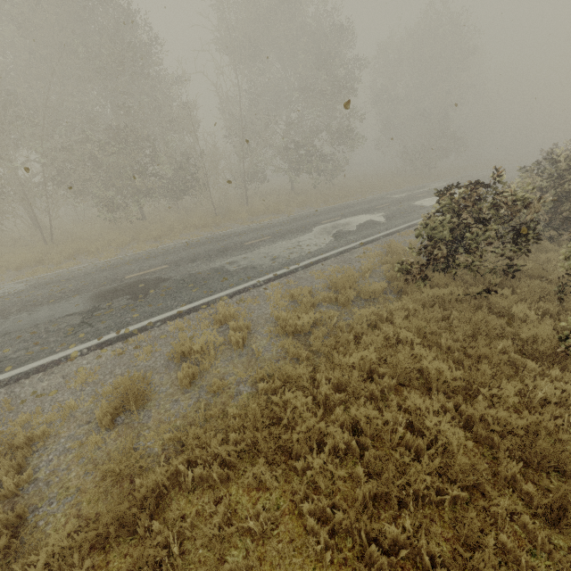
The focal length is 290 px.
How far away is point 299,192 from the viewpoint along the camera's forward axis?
26984 mm

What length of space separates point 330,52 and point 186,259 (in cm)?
2120

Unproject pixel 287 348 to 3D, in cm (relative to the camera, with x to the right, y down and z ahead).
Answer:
(5, 130, 590)

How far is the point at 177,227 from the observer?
698 inches

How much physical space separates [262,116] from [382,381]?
74.8ft

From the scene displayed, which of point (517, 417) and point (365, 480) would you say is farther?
point (517, 417)

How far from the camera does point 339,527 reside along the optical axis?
2.97m

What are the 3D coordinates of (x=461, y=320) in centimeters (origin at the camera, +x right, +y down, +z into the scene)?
(390, 78, 632)

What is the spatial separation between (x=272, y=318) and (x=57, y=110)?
60.6ft

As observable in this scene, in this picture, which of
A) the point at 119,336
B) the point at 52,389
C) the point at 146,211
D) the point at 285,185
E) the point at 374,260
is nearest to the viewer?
the point at 52,389

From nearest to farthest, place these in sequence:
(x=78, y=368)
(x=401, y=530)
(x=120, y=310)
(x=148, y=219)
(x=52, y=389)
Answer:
(x=401, y=530) → (x=52, y=389) → (x=78, y=368) → (x=120, y=310) → (x=148, y=219)

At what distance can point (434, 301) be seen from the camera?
24.9ft

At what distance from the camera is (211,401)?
507cm

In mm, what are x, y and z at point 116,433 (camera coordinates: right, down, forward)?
(-2681, 2341, 4527)

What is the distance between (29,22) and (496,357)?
2472 centimetres

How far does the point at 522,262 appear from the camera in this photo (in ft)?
27.4

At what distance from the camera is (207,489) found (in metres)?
3.87

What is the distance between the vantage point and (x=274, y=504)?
3.63 meters

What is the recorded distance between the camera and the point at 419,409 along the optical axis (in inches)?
182

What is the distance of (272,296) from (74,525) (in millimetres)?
5976

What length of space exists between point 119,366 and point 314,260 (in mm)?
7071

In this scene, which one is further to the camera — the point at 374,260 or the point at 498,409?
the point at 374,260

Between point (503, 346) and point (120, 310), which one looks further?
point (120, 310)
